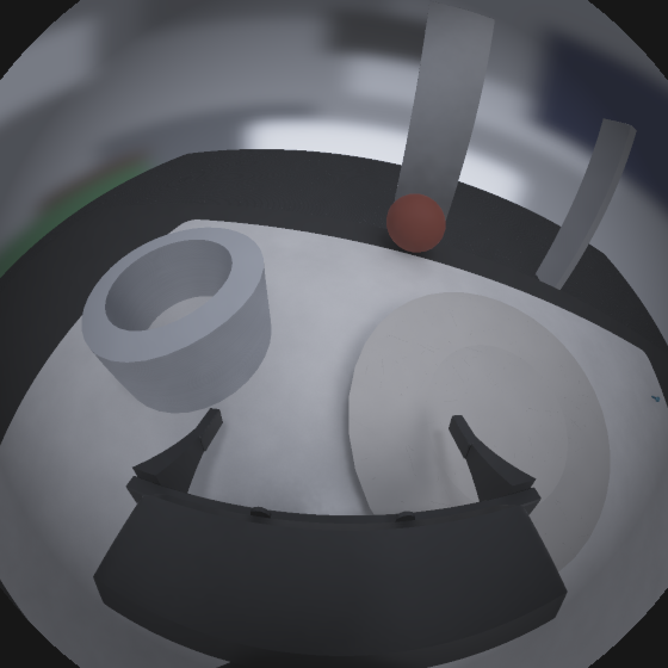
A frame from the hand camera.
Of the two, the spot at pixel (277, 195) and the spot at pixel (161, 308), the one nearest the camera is the spot at pixel (161, 308).
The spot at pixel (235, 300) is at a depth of 11 cm.
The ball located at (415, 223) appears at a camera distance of 20 cm.
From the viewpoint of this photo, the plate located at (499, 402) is 13 cm away.
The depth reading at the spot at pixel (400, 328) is 15 cm.
